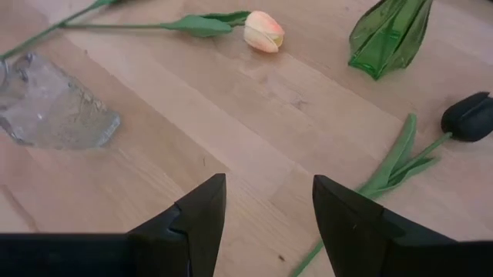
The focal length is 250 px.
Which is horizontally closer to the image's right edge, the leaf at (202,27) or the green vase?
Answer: the green vase
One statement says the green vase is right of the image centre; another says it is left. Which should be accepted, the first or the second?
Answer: the first
